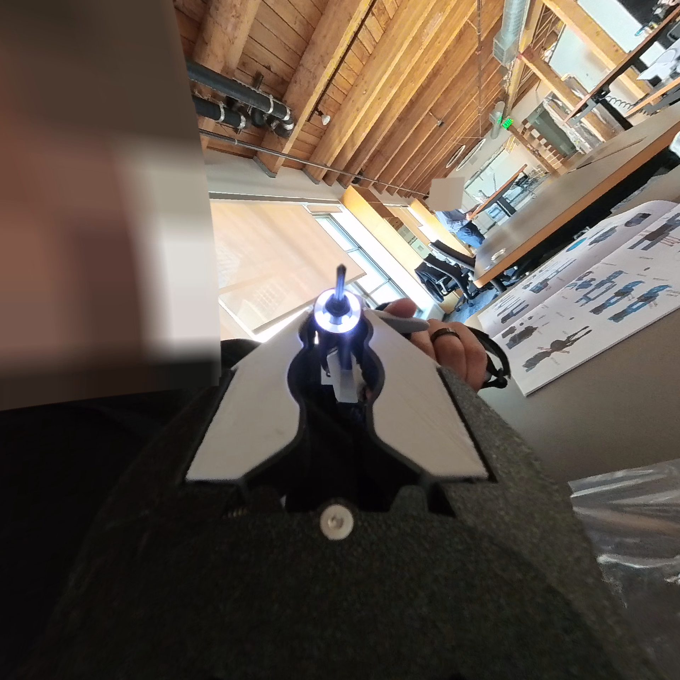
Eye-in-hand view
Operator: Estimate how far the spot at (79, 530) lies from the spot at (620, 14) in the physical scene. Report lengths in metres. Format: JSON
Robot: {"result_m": 7.57}
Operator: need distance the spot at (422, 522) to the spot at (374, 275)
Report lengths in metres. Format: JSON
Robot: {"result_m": 5.04}
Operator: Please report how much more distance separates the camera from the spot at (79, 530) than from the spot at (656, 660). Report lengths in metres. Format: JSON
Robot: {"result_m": 0.09}
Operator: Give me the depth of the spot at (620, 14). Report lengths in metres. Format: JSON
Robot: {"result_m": 4.14}
